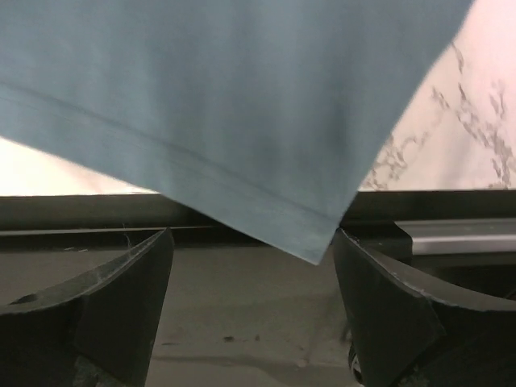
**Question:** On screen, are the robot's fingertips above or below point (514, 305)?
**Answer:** Above

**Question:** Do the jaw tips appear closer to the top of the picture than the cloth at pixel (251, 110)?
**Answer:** No

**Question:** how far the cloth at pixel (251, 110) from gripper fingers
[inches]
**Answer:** Approximately 2.3 in

